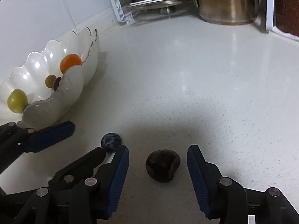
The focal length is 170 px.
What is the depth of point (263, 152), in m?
0.131
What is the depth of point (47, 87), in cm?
29.9
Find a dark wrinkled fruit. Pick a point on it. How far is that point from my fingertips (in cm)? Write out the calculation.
Where the fingertips would meet: pixel (159, 150), depth ≈ 12.9 cm
Dark wrinkled fruit: pixel (162, 169), depth ≈ 12.6 cm
Forward = object depth − fingertip depth = 12.6 − 12.9 = -0.3 cm
Right of the fingertips ≈ 0.3 cm
Down from the fingertips ≈ 1.5 cm
Total distance = √(forward² + right² + down²) = √((-0.3)² + 0.3² + 1.5²) = 1.6 cm
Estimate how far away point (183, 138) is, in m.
0.164
